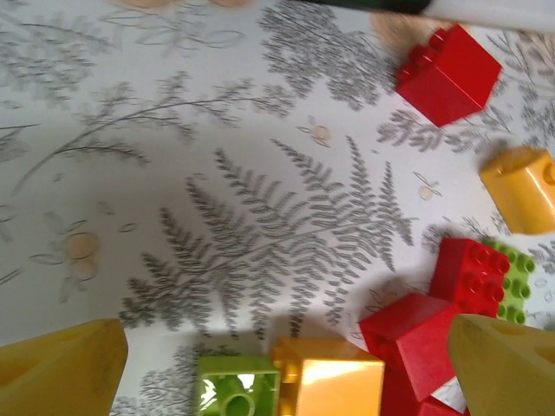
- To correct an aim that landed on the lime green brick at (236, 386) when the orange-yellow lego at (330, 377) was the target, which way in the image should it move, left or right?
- Right.
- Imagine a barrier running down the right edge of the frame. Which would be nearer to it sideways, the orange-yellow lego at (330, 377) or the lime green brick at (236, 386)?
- The orange-yellow lego.
